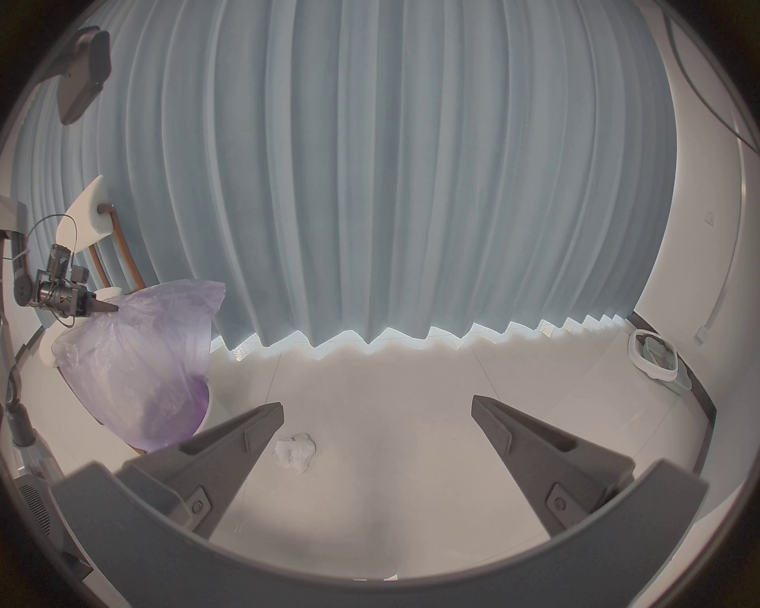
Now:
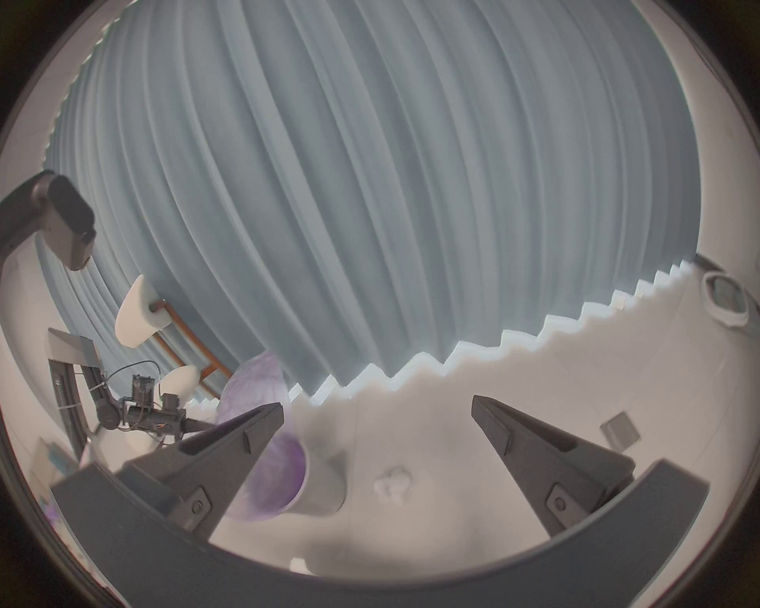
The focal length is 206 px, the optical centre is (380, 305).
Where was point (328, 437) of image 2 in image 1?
[239, 393]
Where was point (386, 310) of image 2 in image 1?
[327, 275]
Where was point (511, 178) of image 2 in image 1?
[474, 186]
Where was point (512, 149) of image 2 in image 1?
[483, 162]
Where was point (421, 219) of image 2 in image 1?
[383, 195]
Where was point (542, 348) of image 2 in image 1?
[465, 349]
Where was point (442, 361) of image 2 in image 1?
[368, 341]
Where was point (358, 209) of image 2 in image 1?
[328, 169]
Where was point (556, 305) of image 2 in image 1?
[485, 315]
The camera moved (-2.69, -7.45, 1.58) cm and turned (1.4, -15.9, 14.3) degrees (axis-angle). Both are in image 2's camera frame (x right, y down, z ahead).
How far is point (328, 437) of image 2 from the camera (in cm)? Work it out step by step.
Match in image 1: (239, 393)
Lens distortion: too large to triangulate
Depth: about 66.6 cm
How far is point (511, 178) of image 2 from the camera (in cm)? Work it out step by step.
Match in image 1: (474, 186)
Lens distortion: too large to triangulate
Depth: about 41.0 cm
